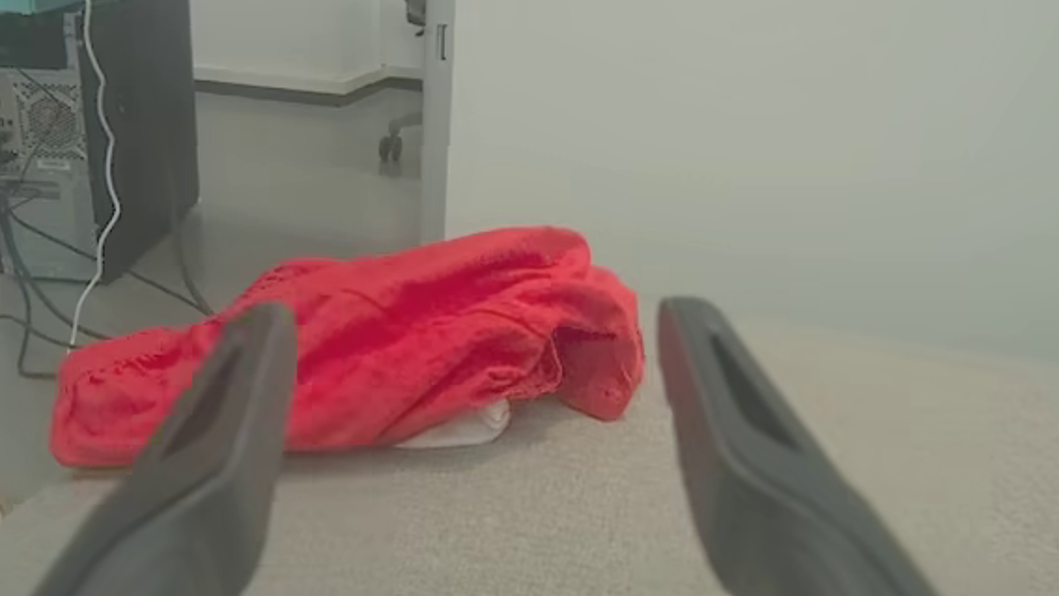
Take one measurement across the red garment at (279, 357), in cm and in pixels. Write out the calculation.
Physical size ≈ 26.8 cm
Edges: (60, 383), (635, 315)
Size in the image = √((635 − 60)² + (383 − 315)²) = 579 px
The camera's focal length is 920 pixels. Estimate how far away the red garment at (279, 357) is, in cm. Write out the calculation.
Depth = focal length × physical size / size in the image = 920 × 26.8 / 579 = 42.6 cm
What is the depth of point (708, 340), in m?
0.096
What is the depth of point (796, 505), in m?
0.075
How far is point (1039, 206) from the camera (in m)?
0.779
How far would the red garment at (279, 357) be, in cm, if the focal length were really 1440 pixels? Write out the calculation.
Depth = focal length × physical size / size in the image = 1440 × 26.8 / 579 = 66.7 cm
